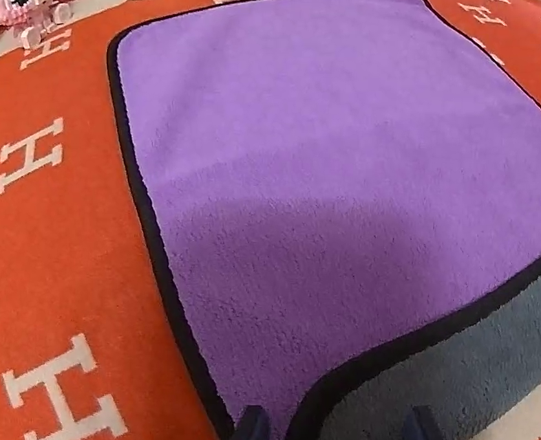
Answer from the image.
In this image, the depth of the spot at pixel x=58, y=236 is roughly 17.6 cm.
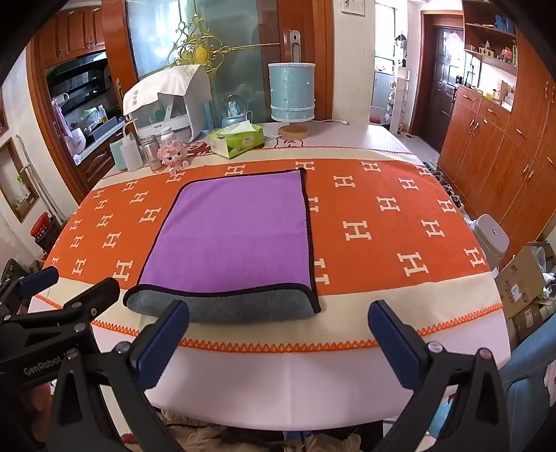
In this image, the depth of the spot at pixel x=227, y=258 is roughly 32.9 cm.
